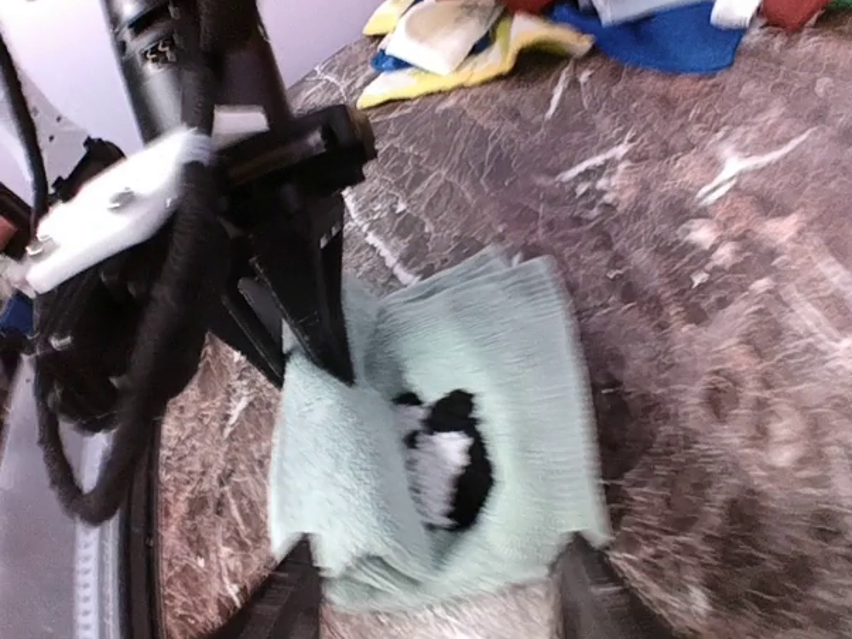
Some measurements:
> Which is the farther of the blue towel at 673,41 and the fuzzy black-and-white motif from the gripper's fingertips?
the blue towel
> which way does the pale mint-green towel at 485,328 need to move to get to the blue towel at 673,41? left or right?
right
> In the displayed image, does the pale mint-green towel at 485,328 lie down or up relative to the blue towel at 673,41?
down
